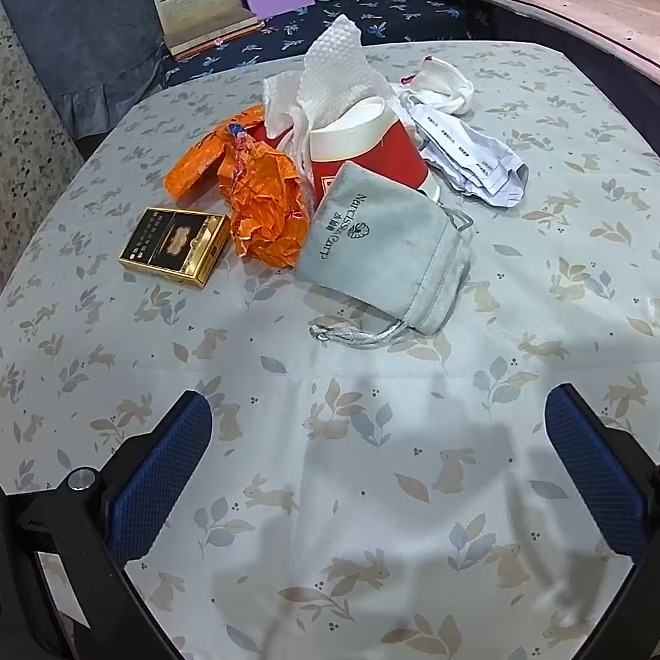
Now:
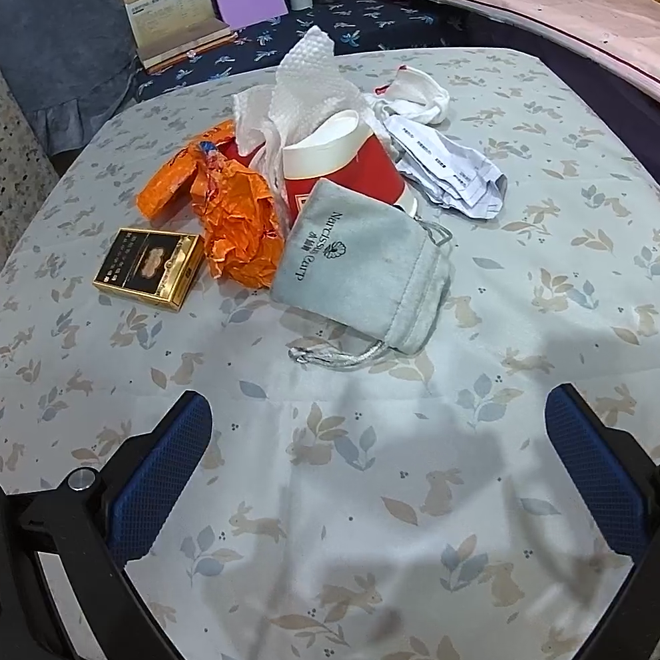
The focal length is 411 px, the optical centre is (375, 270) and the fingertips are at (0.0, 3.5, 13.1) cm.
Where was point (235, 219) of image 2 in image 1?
[262, 199]
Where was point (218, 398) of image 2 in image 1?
[238, 374]
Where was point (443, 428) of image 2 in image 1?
[458, 408]
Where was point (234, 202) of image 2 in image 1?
[261, 183]
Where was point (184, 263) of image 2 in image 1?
[210, 241]
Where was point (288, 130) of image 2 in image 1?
[316, 115]
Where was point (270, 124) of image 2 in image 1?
[298, 108]
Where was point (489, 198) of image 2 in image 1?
[510, 187]
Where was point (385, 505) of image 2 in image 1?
[398, 481]
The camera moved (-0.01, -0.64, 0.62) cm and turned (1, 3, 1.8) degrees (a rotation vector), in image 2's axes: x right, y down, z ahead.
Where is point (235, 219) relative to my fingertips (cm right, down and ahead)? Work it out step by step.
Same point in image 1: (262, 199)
Lens distortion: small
Corrected for the turn = (262, 199) rotated by (-1, -3, -1.8) degrees = (237, 209)
Disparity in y = 209 - 219 = -10 px
Pixels from centre = 209 - 270 = -61 px
Depth = (focal length × move down - pixels from centre × move ahead) / disparity = (411 × (-0.64) - (-61) × 0.62) / (-10) = (-263.04 - (-37.82)) / (-10) = -225.22 / (-10) = 22.5 cm
Right of the camera ≈ -8.0 cm
Down from the camera ≈ -2.9 cm
Offset = (right, down, depth) - fingertips = (-8.0, -2.9, 22.5) - (0.0, 3.5, 13.1) = (-8.0, -6.4, 9.4) cm
Would closing now pinch that exact spot? no
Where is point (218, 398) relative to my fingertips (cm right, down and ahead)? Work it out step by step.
Same point in image 1: (238, 374)
Lens distortion: too large to triangulate
Estimated depth ≈ 21.3 cm
Right of the camera ≈ -8.9 cm
Down from the camera ≈ 7.3 cm
Offset = (right, down, depth) - fingertips = (-8.9, 7.3, 21.3) - (0.0, 3.5, 13.1) = (-8.9, 3.8, 8.2) cm
Would closing now pinch that exact spot? no
